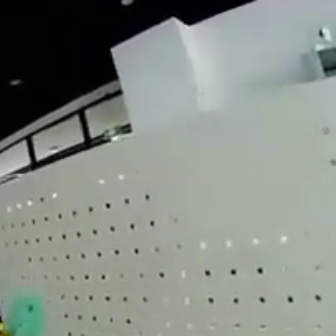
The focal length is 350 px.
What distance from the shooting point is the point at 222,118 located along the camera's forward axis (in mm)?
306

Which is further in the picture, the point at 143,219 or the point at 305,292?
the point at 143,219

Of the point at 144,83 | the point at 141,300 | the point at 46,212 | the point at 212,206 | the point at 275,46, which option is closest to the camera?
the point at 212,206

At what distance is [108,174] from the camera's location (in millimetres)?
368

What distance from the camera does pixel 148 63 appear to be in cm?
304.5

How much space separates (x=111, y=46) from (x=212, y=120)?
3.23 m

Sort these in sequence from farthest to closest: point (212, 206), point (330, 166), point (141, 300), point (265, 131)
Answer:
1. point (141, 300)
2. point (212, 206)
3. point (265, 131)
4. point (330, 166)

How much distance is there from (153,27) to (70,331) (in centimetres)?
302.4

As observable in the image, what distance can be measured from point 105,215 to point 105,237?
24mm

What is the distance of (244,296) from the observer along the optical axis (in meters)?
0.29

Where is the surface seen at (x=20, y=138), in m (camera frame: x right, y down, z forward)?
(-2.055, -0.475, 4.683)

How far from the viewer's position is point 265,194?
0.29m

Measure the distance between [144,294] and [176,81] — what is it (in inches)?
107.22

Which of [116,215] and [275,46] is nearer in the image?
[116,215]

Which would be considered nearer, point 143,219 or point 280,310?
point 280,310

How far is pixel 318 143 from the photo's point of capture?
0.871ft

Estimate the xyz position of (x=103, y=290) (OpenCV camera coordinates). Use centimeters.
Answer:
(-7.0, 13.8, 37.4)

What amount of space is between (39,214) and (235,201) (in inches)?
10.14

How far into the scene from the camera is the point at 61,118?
4.32 m

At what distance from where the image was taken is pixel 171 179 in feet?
1.09

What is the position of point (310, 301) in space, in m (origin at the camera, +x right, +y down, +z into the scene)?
(0.127, 0.101, 0.265)

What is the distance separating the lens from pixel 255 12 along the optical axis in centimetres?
271.0

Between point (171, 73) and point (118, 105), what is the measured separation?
1.19m
